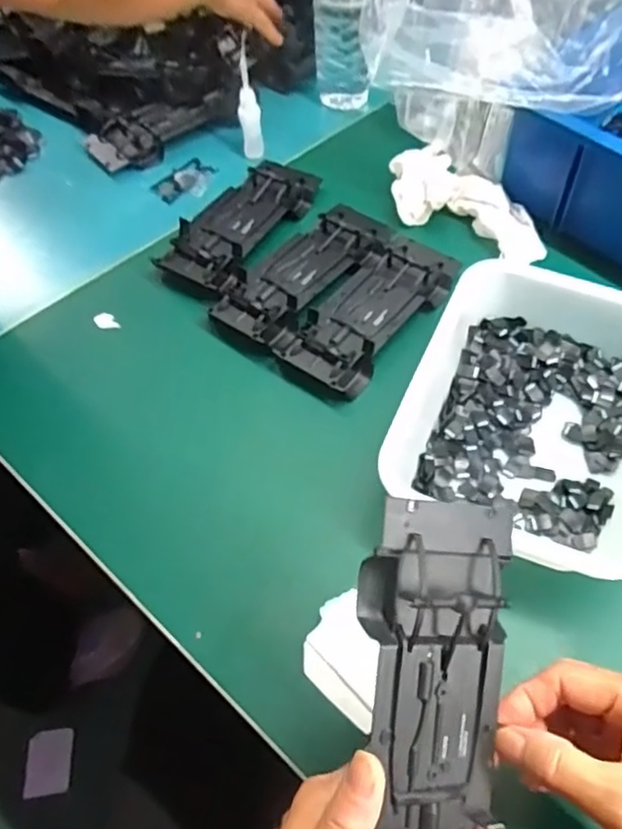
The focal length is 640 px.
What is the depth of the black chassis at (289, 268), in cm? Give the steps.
Edge pixels: (237, 333), (360, 213)
Actual span ≈ 15.7 cm
Apparent span = √((360 − 237)² + (333 − 213)²) = 172 px
Distance = focal length × actual span / apparent span = 640 × 15.7 / 172 = 58.4 cm
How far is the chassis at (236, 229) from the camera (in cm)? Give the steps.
Edge pixels: (292, 168), (180, 282)
Actual span ≈ 15.4 cm
Apparent span = √((292 − 180)² + (282 − 168)²) = 160 px
Distance = focal length × actual span / apparent span = 640 × 15.4 / 160 = 61.6 cm
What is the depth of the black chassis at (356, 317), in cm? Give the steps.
Edge pixels: (429, 247), (309, 379)
Actual span ≈ 15.8 cm
Apparent span = √((429 − 309)² + (379 − 247)²) = 178 px
Distance = focal length × actual span / apparent span = 640 × 15.8 / 178 = 56.8 cm
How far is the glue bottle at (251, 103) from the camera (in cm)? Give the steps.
Edge pixels: (242, 32), (260, 160)
Actual span ≈ 13.5 cm
Apparent span = √((260 − 242)² + (160 − 32)²) = 129 px
Distance = focal length × actual span / apparent span = 640 × 13.5 / 129 = 67.0 cm
